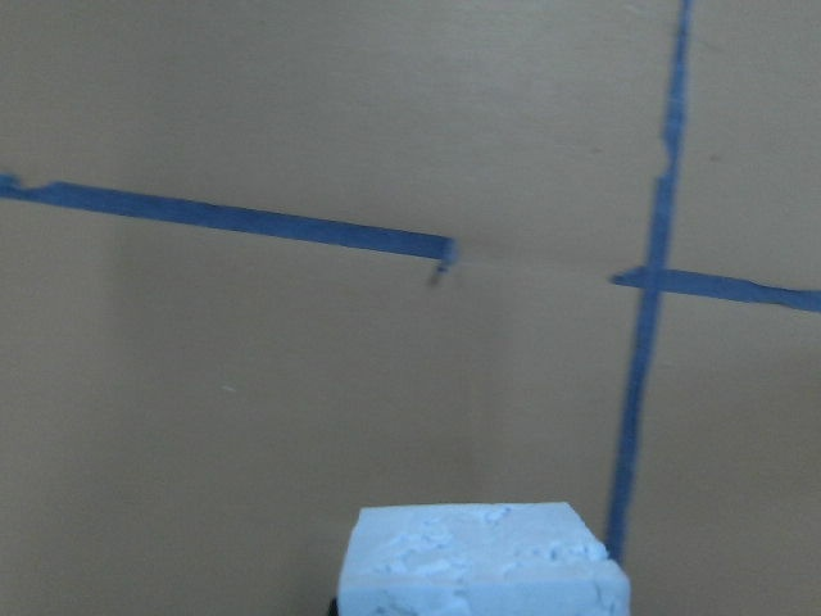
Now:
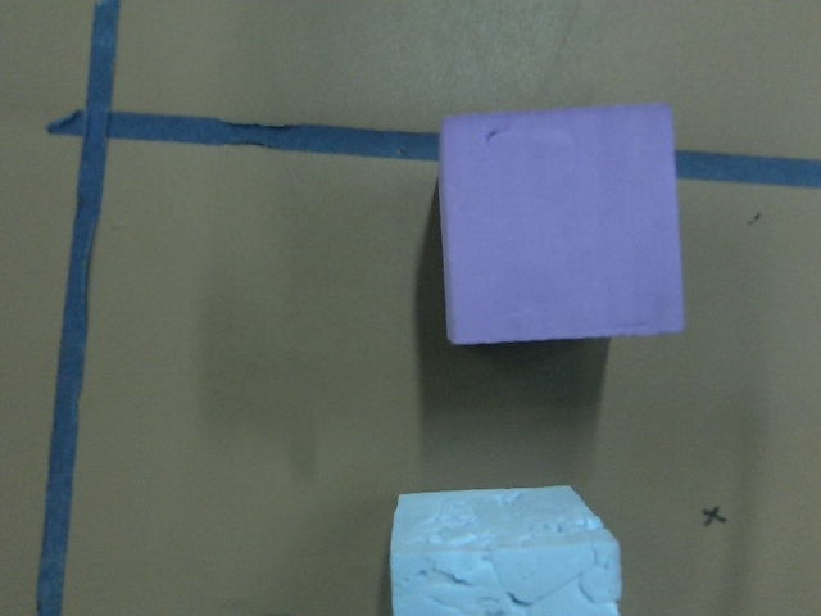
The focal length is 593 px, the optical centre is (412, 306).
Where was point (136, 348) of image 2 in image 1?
[677, 469]
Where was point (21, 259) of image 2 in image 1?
[585, 390]
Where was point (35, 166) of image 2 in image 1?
[600, 310]
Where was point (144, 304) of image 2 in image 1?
[685, 433]
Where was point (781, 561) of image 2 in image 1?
out of view
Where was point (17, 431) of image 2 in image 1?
hidden
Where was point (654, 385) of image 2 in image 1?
out of view
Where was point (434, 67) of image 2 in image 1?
out of view
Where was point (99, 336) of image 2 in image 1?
[647, 458]
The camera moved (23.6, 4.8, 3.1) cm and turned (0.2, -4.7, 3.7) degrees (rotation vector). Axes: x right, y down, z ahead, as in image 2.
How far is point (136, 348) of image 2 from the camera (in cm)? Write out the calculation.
Same point in image 1: (677, 469)
Lens distortion: small
Without the rotation = (677, 469) rotated by (-0.2, 4.7, -3.7) degrees = (749, 458)
Shift in x = 749 - 136 = 613 px
Pixels from centre = 749 - 412 = 337 px
Depth = (focal length * move right - pixels from centre * move ahead) / shift = (593 * 23.6 - 337 * 3.1) / 613 = (13994.8 - 1044.7) / 613 = 12950.1 / 613 = 21.1 cm
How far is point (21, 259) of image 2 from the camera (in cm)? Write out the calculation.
Same point in image 1: (585, 390)
Lens distortion: small
Without the rotation = (585, 390) rotated by (-0.2, 4.7, -3.7) degrees = (645, 381)
Shift in x = 645 - 21 = 624 px
Pixels from centre = 645 - 412 = 233 px
Depth = (focal length * move right - pixels from centre * move ahead) / shift = (593 * 23.6 - 233 * 3.1) / 624 = (13994.8 - 722.3) / 624 = 13272.5 / 624 = 21.3 cm
